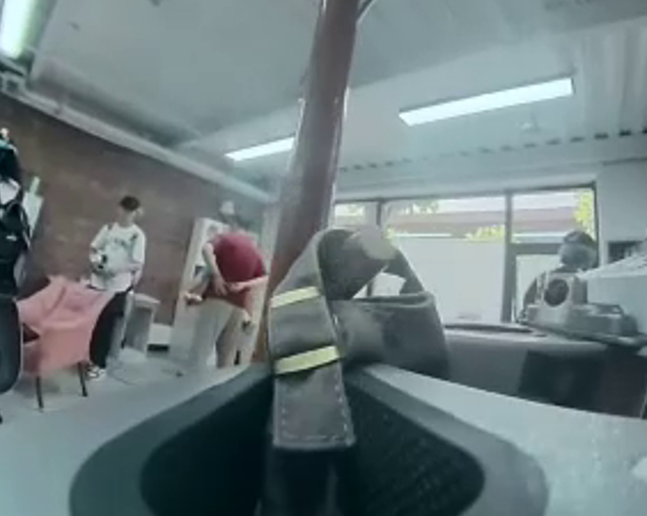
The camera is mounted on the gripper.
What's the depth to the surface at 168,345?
It's 4.35 m away.
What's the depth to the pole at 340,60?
It's 0.22 m away.
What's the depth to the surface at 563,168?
It's 3.01 m away.
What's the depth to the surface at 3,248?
It's 1.22 m away.
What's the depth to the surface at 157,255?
It's 4.21 m away.
